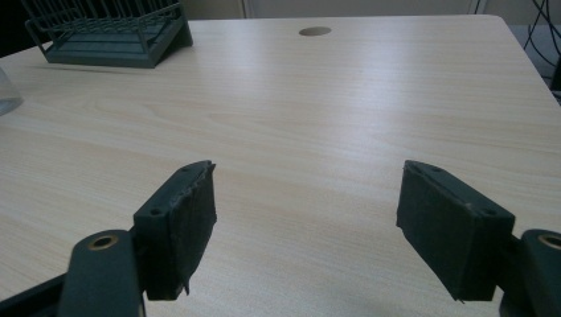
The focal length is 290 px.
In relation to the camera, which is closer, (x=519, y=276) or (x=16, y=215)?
(x=519, y=276)

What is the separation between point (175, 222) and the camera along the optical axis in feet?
0.224

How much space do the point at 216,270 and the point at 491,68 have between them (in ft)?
1.190

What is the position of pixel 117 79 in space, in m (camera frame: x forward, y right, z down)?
(0.415, -0.236, -0.114)

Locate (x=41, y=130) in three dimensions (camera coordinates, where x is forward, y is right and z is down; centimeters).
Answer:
(31.9, -26.7, -3.2)

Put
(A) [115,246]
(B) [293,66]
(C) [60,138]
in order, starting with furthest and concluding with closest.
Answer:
(B) [293,66] > (C) [60,138] > (A) [115,246]

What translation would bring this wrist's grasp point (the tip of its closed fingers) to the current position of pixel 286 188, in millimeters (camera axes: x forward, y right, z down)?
(99, -4, 16)

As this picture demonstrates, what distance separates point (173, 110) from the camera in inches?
12.70

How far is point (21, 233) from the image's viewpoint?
20.2 centimetres

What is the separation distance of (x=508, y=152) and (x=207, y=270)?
23.3cm

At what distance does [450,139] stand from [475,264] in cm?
19.5

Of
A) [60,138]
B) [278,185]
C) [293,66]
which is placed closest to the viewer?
[278,185]

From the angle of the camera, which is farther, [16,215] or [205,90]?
[205,90]

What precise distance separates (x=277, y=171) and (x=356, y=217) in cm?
7.2

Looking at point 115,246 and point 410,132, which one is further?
point 410,132

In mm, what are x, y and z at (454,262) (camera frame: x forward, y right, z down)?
(74, 45, 27)

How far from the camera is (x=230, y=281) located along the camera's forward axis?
15.9cm

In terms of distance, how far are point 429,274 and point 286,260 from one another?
7.7 cm

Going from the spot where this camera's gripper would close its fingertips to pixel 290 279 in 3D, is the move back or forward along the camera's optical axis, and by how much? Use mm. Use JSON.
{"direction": "forward", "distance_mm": 45}

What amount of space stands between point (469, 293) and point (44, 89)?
0.540 m

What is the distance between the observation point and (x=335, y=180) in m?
0.213

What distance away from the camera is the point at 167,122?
303 mm

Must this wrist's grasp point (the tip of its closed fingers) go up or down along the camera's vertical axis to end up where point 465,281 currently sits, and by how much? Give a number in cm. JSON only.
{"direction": "down", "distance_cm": 2.4}

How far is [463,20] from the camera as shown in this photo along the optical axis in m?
0.464

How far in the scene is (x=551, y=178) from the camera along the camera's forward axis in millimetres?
194

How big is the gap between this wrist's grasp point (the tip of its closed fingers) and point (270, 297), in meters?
0.078

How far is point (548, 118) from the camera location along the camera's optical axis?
0.807ft
